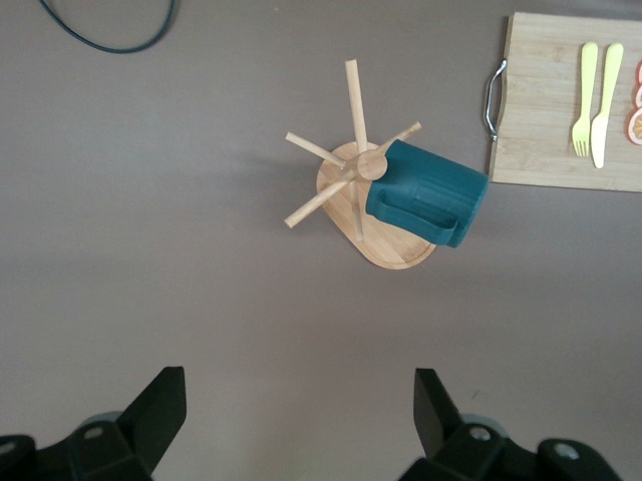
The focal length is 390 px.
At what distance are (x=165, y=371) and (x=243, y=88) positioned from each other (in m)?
0.509

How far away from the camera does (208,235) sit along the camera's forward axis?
0.609 metres

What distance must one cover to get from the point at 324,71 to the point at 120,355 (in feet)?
1.828

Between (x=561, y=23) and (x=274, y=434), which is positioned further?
(x=274, y=434)

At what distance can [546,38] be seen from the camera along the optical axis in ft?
1.815

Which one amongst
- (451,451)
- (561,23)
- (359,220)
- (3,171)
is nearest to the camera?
(451,451)

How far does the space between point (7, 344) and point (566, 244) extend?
0.923m

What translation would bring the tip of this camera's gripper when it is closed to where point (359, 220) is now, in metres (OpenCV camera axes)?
(0.053, -0.091, 0.310)

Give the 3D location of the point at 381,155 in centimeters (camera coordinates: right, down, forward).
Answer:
(4.6, -7.1, 31.0)

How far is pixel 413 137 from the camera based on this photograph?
1.934ft

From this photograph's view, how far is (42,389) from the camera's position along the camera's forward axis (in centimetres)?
64.6

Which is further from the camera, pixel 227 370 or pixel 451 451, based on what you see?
pixel 227 370

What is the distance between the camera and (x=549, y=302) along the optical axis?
637 mm

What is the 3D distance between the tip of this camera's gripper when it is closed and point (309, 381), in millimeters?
516

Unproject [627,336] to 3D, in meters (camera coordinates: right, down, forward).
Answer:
(0.511, 0.154, 0.650)

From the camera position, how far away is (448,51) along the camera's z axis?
56.9 cm

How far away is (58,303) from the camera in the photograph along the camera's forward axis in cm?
62.2

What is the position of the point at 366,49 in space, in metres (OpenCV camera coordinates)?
(0.062, -0.287, 0.567)

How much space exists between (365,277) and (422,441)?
490mm

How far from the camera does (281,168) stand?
594 mm

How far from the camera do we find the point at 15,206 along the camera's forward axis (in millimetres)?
595

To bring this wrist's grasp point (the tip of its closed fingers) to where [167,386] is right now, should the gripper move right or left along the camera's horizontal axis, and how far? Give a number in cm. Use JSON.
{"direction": "left", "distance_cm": 4.4}

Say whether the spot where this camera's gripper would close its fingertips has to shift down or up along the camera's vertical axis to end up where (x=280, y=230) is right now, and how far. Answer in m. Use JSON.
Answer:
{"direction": "up", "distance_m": 0.084}

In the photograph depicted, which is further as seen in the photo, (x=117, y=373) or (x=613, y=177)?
(x=117, y=373)

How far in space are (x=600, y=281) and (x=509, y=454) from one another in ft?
2.194

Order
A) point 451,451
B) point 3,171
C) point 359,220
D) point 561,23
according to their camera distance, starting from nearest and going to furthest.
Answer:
point 451,451
point 359,220
point 561,23
point 3,171

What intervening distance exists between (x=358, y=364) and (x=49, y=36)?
2.234 ft
